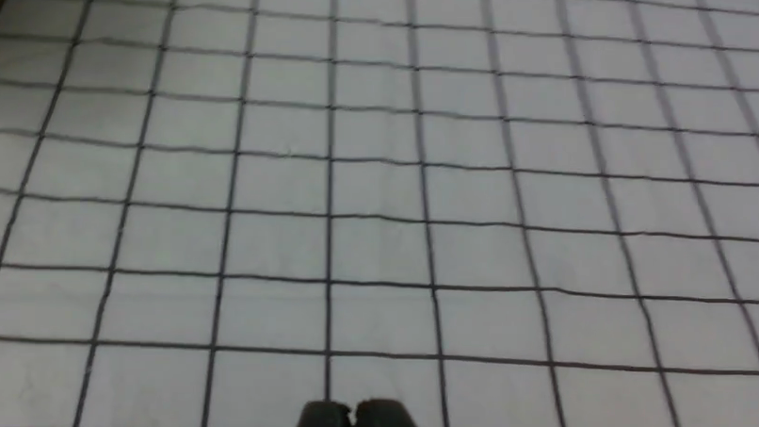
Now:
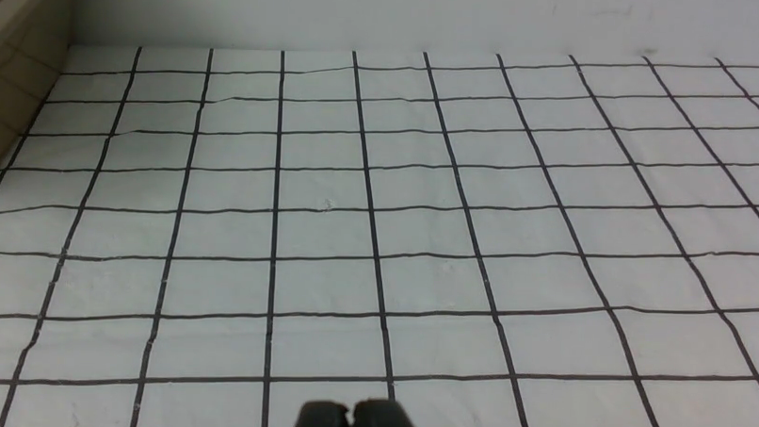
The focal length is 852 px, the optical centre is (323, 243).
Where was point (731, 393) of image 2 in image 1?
[633, 385]
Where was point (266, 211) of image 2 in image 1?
[227, 153]
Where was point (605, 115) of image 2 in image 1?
[574, 60]
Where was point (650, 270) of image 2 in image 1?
[583, 248]
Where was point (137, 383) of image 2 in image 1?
[89, 345]
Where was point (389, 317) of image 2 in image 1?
[334, 285]
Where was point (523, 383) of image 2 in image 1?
[448, 364]
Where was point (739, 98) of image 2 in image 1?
[709, 50]
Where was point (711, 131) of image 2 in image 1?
[673, 89]
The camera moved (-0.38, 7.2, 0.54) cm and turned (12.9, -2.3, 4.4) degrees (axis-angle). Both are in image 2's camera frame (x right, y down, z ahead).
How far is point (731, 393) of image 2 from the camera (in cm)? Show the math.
In image 1: (633, 385)
Lens distortion: small
With the camera's turn undone = (633, 385) rotated by (-12.9, 2.3, -4.4) degrees = (712, 569)
Disparity in y = 569 - 393 = 176 px
Pixels from centre = 569 - 243 = 326 px
Depth = (focal length * move down - pixels from centre * move ahead) / disparity = (852 * 7.2 - 326 * 0.54) / 176 = (6134.4 - 176.04) / 176 = 5958.36 / 176 = 33.9 cm
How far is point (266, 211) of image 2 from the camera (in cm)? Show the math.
In image 1: (227, 153)
Lens distortion: small
With the camera's turn undone = (227, 153) rotated by (-12.9, 2.3, -4.4) degrees = (262, 352)
Disparity in y = 352 - 211 = 141 px
Pixels from centre = 352 - 243 = 109 px
Depth = (focal length * move down - pixels from centre * move ahead) / disparity = (852 * 7.2 - 109 * 0.54) / 141 = (6134.4 - 58.86) / 141 = 6075.54 / 141 = 43.1 cm
